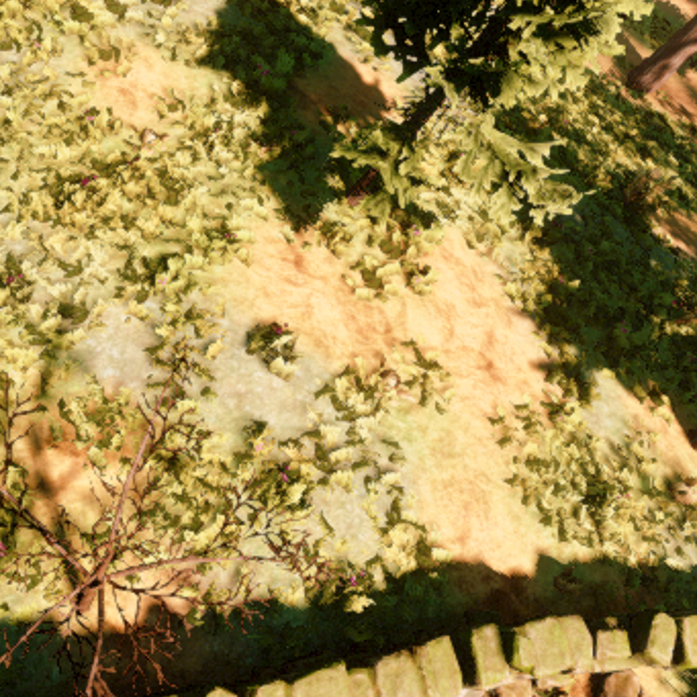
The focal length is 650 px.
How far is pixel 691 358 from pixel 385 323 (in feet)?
17.9

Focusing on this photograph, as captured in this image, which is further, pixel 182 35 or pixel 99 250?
pixel 182 35

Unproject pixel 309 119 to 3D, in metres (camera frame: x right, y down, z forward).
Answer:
(-0.64, -3.45, 9.76)

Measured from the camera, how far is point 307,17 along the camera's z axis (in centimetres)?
1115

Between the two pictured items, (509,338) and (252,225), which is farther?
(509,338)

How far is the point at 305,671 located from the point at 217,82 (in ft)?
25.1

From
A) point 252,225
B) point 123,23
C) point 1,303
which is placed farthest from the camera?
point 123,23

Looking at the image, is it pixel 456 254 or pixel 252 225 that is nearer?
pixel 252 225

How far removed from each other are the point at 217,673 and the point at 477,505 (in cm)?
354

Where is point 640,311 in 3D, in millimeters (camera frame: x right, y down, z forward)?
(4673, -623, 11408)

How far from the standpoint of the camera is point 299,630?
20.4ft

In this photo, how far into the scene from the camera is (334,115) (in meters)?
10.1

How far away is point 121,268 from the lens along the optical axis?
7277 millimetres

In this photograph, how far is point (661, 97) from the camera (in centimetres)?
1785

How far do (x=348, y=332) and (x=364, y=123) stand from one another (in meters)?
3.97

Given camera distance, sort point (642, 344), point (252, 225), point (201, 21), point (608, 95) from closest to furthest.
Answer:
point (252, 225)
point (201, 21)
point (642, 344)
point (608, 95)

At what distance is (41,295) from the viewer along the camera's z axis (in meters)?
6.73

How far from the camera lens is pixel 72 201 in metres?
7.34

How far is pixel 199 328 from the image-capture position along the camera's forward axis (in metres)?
7.22

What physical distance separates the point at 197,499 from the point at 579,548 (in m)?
4.74

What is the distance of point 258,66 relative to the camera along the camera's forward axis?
366 inches

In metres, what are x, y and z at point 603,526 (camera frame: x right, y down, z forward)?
(3.05, 2.17, 8.56)

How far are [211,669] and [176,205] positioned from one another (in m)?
5.20
